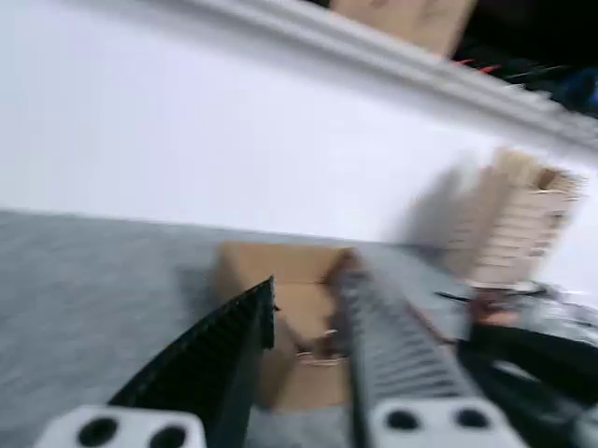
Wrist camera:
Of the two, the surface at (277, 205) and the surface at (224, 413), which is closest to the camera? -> The surface at (224, 413)
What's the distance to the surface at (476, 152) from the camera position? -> Roughly 703 mm
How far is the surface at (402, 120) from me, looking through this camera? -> Roughly 613 mm
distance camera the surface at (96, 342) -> Roughly 309 mm
